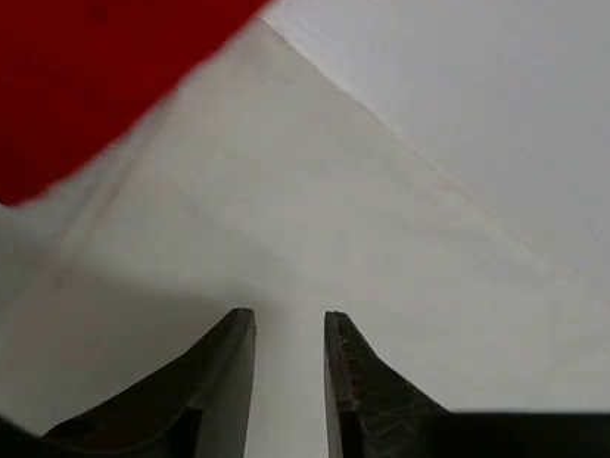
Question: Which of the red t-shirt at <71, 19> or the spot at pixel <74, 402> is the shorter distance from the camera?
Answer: the red t-shirt at <71, 19>

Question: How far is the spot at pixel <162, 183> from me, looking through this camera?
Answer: 164 mm

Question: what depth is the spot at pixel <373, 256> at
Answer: 192 mm

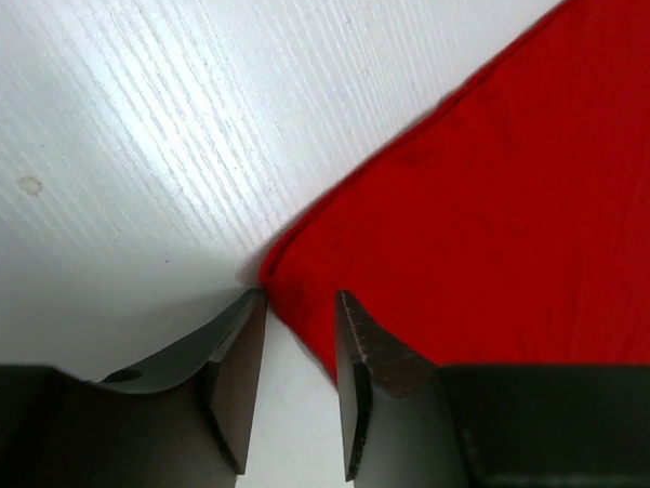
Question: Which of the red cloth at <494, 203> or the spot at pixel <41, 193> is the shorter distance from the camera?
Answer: the spot at pixel <41, 193>

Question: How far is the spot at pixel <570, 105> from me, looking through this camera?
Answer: 249 mm

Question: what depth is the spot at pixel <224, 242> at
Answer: 138 mm

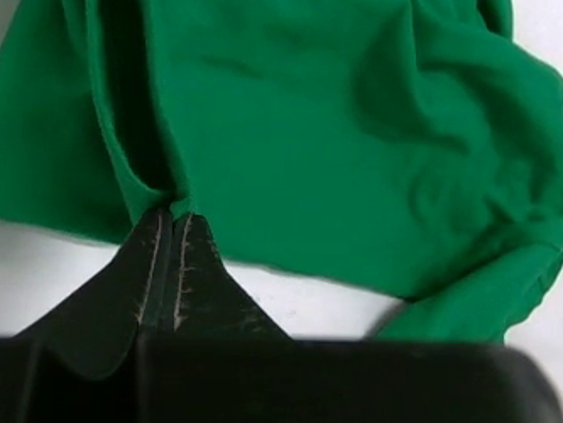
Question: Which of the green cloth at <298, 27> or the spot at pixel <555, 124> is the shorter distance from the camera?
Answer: the green cloth at <298, 27>

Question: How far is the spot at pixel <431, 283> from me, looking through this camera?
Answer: 358 mm

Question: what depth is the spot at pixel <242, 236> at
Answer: 254 mm

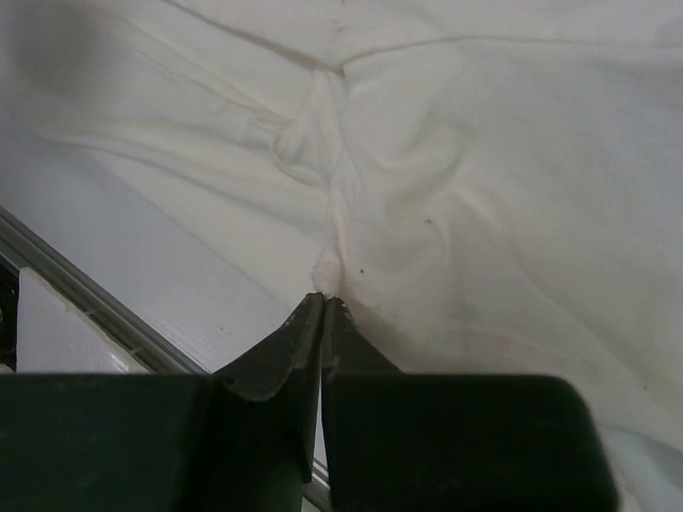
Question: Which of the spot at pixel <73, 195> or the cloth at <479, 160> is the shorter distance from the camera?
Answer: the cloth at <479, 160>

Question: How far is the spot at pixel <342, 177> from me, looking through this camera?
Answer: 183 mm

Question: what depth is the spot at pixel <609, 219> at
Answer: 138 mm

